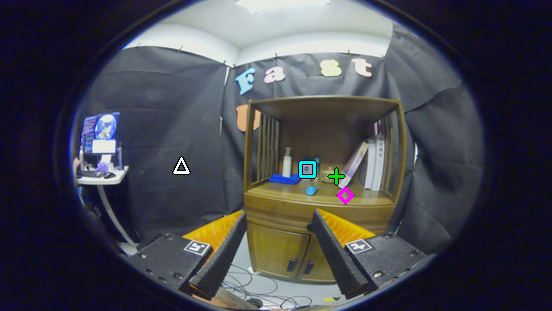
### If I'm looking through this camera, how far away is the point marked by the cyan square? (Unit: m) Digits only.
0.72

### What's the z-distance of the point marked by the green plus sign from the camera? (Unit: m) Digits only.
0.64

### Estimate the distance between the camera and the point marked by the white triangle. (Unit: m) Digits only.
0.94

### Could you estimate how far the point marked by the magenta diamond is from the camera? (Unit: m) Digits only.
0.46

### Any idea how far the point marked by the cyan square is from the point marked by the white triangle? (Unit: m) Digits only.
0.99

